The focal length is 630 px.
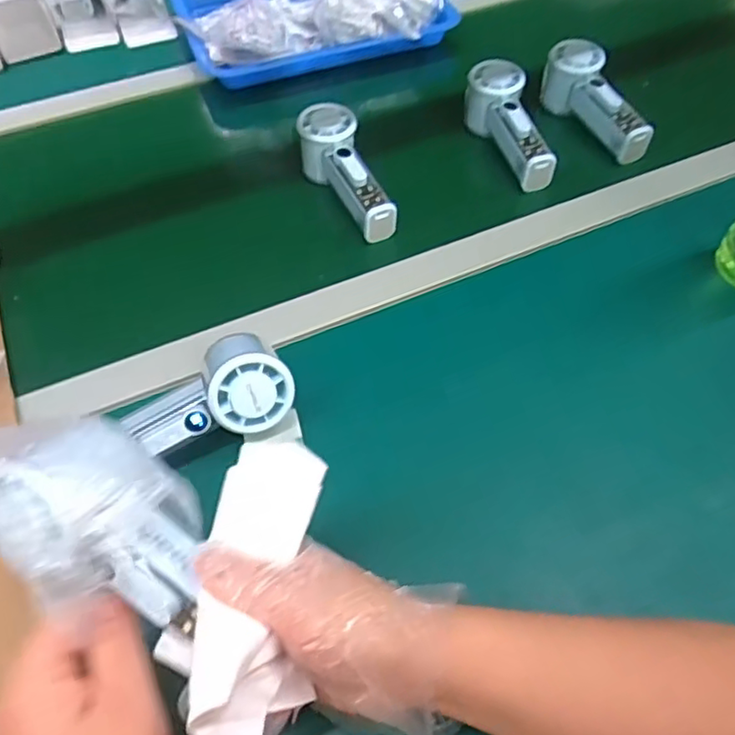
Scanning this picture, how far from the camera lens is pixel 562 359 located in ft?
3.51

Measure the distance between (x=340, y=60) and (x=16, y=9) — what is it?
43.9 cm

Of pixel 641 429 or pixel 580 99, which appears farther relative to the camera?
pixel 641 429

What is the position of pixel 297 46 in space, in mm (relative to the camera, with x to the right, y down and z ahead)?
(-87, -401, 790)

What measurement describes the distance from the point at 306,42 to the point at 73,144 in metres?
0.32

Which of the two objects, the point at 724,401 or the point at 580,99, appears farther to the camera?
the point at 724,401

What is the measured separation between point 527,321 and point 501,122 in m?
0.48

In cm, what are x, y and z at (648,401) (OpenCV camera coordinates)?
(42.0, 5.1, 94.6)

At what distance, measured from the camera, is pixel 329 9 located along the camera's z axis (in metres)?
0.77

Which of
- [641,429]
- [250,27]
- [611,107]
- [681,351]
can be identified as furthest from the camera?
[641,429]

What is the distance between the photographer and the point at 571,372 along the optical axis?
1.07 meters

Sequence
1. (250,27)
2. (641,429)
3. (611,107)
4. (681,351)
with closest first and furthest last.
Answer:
(611,107) → (250,27) → (681,351) → (641,429)

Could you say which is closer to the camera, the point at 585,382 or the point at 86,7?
the point at 86,7

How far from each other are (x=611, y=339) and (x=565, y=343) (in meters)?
0.10

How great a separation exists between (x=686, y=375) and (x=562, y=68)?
1.464 ft

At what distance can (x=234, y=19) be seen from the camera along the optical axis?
764mm

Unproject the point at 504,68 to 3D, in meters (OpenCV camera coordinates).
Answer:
(0.143, -0.312, 0.661)

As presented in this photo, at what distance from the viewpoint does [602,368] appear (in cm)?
100.8

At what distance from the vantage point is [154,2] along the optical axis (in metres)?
0.84

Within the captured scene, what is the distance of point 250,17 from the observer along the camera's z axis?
752 millimetres

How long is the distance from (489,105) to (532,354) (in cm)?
55.1

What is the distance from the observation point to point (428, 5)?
78.3cm

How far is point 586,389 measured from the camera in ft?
3.46
